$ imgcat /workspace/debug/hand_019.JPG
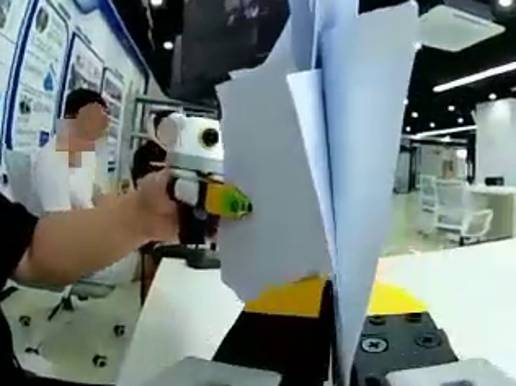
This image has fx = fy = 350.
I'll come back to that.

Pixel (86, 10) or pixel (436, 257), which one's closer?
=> Pixel (436, 257)
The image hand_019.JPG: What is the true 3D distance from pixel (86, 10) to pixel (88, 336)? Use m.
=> 2.59 m
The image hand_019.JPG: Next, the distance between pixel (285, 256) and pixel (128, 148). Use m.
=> 5.19 m
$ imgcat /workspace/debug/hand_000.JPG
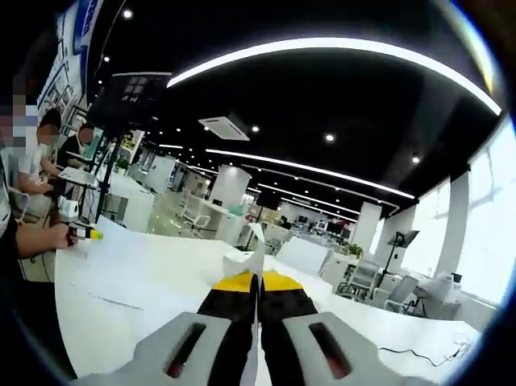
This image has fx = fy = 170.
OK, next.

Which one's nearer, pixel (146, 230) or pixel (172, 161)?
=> Pixel (146, 230)
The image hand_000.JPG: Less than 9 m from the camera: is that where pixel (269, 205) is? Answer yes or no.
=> Yes
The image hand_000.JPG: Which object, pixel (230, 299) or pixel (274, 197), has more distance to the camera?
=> Pixel (274, 197)
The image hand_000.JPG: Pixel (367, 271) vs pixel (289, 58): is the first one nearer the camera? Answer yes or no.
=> No
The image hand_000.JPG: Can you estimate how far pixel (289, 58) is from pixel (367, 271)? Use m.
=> 3.62 m
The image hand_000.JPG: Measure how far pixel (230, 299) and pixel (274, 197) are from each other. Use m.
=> 4.16 m
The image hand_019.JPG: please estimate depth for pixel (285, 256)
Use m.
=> 0.26 m
